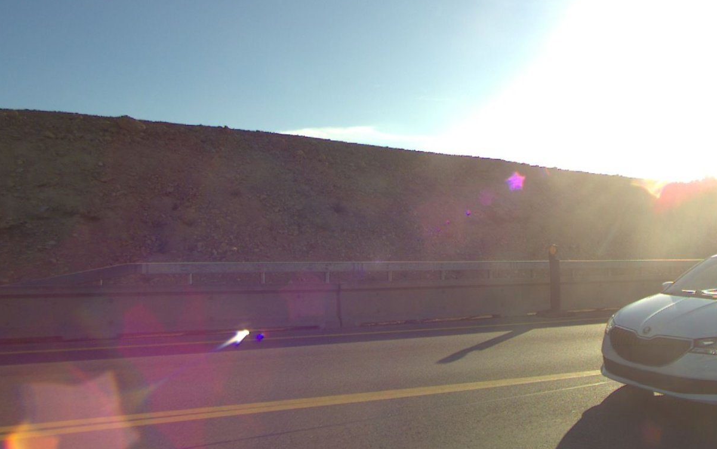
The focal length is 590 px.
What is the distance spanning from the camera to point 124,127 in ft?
61.9

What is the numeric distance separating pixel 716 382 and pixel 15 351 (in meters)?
8.33

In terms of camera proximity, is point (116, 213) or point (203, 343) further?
point (116, 213)

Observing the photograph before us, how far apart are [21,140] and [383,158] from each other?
465 inches

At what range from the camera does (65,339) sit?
8.91 m

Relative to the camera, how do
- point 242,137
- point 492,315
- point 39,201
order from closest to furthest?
point 492,315, point 39,201, point 242,137

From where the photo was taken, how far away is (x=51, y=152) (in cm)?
1649

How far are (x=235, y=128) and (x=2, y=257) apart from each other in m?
10.1

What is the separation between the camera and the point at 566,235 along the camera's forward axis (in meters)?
21.5

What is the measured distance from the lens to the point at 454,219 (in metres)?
20.0

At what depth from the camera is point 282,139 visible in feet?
70.2

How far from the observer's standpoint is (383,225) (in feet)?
59.0

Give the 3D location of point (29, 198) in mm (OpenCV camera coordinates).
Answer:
(-7833, -576, 14757)

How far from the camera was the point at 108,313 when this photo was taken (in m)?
9.41

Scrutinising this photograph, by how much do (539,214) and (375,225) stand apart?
8084mm

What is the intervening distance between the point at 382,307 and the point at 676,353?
5.98m

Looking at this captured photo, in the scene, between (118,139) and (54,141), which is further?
(118,139)

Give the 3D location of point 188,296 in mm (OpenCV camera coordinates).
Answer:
(-2773, 1146, 9886)

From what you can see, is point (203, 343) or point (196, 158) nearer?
point (203, 343)

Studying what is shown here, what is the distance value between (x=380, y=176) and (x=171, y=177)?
7271 mm

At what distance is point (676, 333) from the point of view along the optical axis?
5697mm

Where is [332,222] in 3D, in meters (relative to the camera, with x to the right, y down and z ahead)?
(-0.75, -0.07, 17.45)

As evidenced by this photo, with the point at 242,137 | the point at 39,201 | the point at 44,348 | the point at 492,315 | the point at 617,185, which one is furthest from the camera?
the point at 617,185
